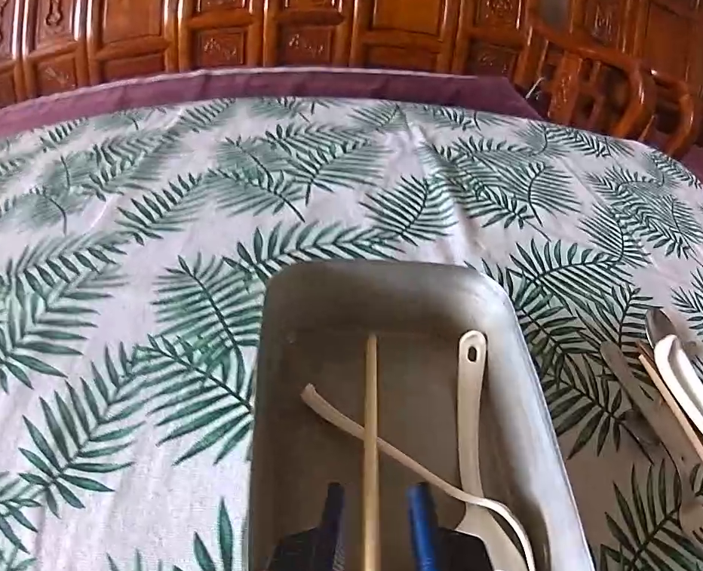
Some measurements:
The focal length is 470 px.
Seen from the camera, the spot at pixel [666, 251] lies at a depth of 15.8 in.
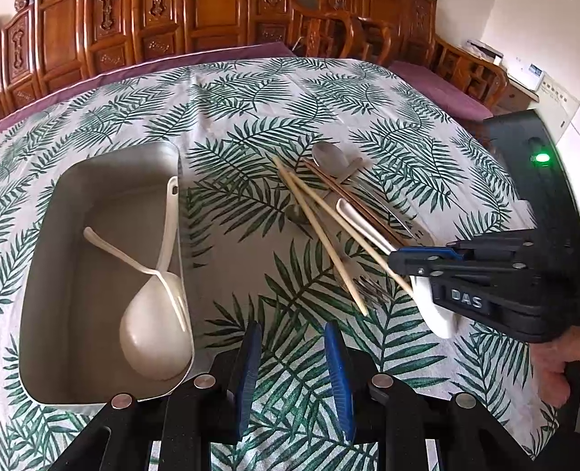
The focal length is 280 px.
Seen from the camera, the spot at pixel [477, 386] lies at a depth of 6.5 in.
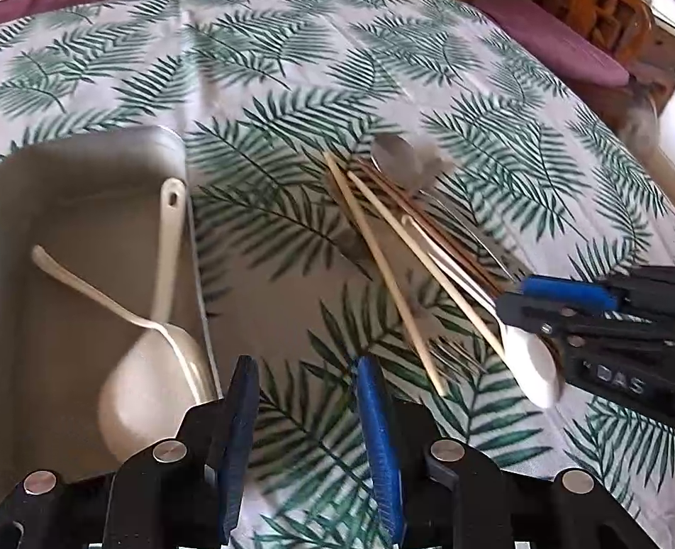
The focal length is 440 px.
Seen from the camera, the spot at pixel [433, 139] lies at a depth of 14.3 in.
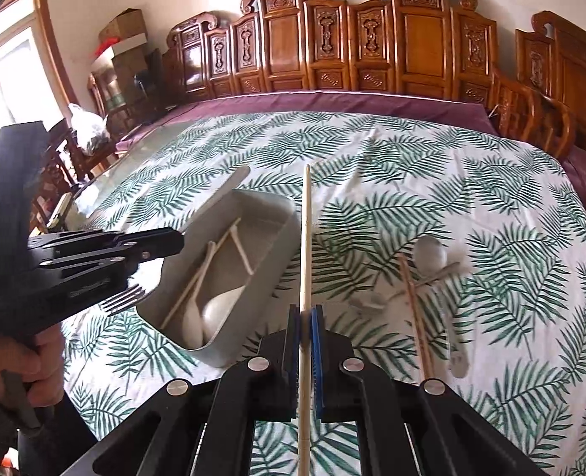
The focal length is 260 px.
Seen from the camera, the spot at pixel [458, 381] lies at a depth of 7.0 in.
